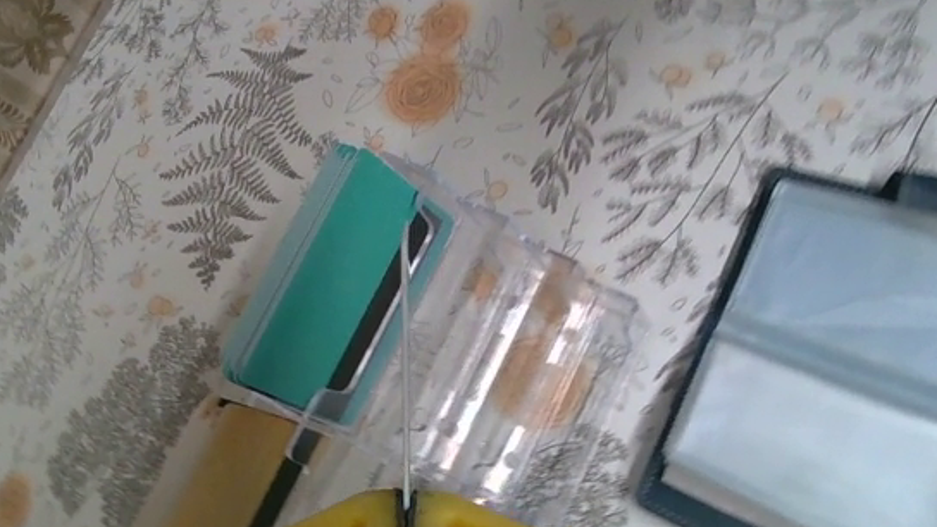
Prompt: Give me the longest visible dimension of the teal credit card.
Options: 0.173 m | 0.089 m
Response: 0.089 m

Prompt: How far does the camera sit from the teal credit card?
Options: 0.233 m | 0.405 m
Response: 0.233 m

